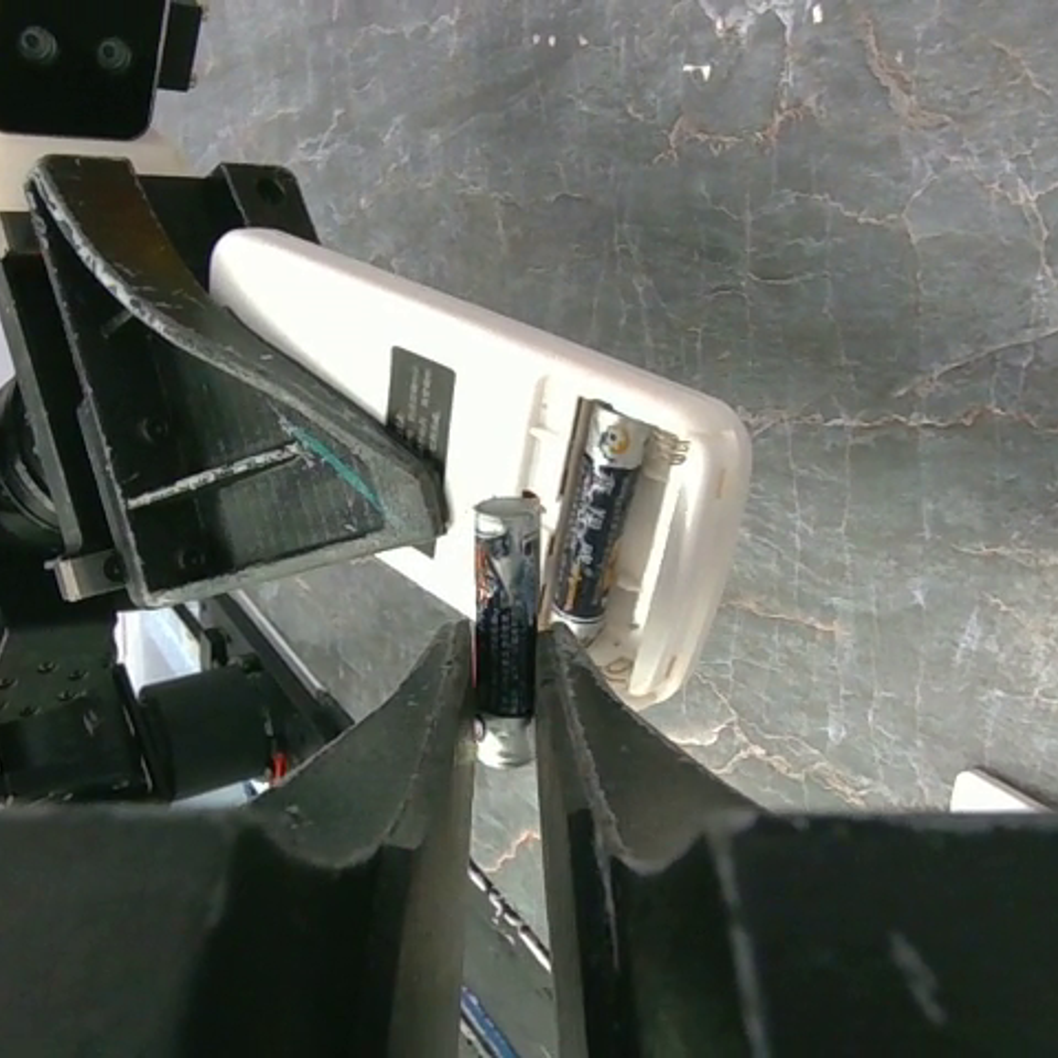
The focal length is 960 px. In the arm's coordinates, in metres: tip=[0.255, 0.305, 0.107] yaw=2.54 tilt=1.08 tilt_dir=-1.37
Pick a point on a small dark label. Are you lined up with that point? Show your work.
Small dark label: at (419, 408)
Spot straight below the gripper: (874, 548)
Error right in the image: about -0.033 m
Error up in the image: about 0.033 m
Image right, in the arm's axes = (cos(yaw), sin(yaw)) = (cos(2.54), sin(2.54)) = (-0.824, 0.566)
Image up, in the arm's axes = (-sin(yaw), cos(yaw)) = (-0.566, -0.824)
Move = error right * image right + error up * image up = -0.033 * (-0.824, 0.566) + 0.033 * (-0.566, -0.824) = (0.009, -0.046) m
Target = tip + move = (0.255, 0.305) + (0.009, -0.046) = (0.264, 0.259) m
Distance to move = sqrt(0.009^2 + (-0.046)^2) = 0.047 m
Lined up (within 0.02 m)? 0.047 >= 0.02, so no
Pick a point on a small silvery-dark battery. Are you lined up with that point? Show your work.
Small silvery-dark battery: at (503, 516)
Spot straight below the gripper: (874, 548)
Error right in the image: about 0.007 m (as if seen from straight overhead; perspective puts the point's pixel left of the landing spot)
Error up in the image: about 0.021 m
Image right, in the arm's axes = (cos(yaw), sin(yaw)) = (cos(2.54), sin(2.54)) = (-0.824, 0.566)
Image up, in the arm's axes = (-sin(yaw), cos(yaw)) = (-0.566, -0.824)
Move = error right * image right + error up * image up = 0.007 * (-0.824, 0.566) + 0.021 * (-0.566, -0.824) = (-0.018, -0.013) m
Target = tip + move = (0.255, 0.305) + (-0.018, -0.013) = (0.237, 0.292) m
Distance to move = sqrt((-0.018)^2 + (-0.013)^2) = 0.022 m
Lined up (within 0.02 m)? 0.022 >= 0.02, so no
